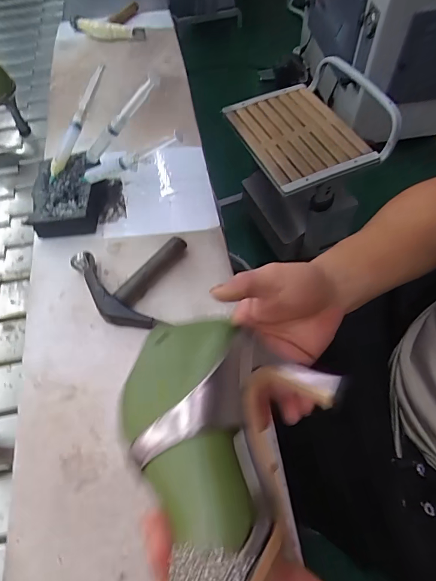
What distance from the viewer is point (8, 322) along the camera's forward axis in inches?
19.75

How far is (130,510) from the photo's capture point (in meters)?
0.334

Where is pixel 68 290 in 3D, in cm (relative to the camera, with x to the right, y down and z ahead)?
(-18.0, 0.0, 45.2)

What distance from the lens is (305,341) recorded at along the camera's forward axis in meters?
0.365

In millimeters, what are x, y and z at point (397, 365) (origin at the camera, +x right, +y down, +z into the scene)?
(224, 93, 466)

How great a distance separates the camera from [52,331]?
0.429 metres

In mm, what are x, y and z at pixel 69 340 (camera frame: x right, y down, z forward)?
(-168, 57, 424)

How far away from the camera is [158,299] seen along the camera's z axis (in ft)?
1.436

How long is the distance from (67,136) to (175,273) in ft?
0.822

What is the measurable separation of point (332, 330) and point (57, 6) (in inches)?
45.59

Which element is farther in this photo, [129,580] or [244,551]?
[129,580]

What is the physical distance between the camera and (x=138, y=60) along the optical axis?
0.739 metres

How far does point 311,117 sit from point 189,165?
2.146 feet

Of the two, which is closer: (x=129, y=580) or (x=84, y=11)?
(x=129, y=580)

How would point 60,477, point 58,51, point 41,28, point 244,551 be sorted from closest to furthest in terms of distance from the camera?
point 244,551 < point 60,477 < point 58,51 < point 41,28

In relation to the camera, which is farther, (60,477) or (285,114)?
(285,114)

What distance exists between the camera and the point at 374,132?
4.382 feet

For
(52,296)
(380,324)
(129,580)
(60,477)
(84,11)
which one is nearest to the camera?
(129,580)

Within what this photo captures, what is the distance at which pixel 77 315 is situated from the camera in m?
0.437

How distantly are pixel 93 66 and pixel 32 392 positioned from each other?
0.655 m

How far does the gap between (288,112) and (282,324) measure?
35.78 inches

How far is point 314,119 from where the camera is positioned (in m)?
1.057

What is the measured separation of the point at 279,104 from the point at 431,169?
0.933 m
